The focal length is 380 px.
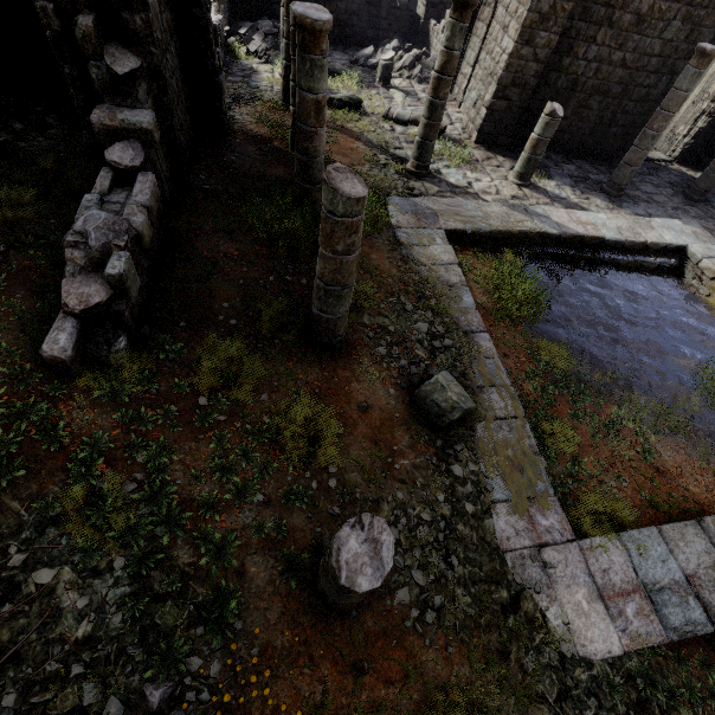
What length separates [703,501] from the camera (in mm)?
6068

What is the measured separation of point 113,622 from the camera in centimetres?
324

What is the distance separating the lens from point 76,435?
3.86 m

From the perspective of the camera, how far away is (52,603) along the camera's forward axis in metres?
3.17

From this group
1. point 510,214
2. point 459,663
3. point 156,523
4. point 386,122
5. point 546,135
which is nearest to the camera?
point 156,523

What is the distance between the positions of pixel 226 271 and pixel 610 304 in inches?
352

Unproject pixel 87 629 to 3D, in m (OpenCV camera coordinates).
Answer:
(-2.25, 2.26, 3.17)

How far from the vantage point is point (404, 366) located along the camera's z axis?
245 inches

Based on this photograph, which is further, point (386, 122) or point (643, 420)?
point (386, 122)

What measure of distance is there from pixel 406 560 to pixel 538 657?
1.78m

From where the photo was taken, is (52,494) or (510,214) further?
(510,214)

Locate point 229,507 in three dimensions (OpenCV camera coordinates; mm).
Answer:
(-1357, 1587, 4019)

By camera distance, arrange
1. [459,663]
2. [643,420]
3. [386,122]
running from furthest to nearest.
[386,122] > [643,420] > [459,663]

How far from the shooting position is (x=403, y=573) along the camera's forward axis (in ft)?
14.1

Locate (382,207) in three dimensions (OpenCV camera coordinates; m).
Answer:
(0.59, -3.46, 8.79)

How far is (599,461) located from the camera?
622cm

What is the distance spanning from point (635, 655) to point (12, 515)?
6.77m

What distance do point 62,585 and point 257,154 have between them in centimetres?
943

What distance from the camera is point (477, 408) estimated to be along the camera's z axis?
6020mm

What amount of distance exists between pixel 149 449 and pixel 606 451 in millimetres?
6909

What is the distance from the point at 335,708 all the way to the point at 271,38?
20971 mm

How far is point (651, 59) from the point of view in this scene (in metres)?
12.3
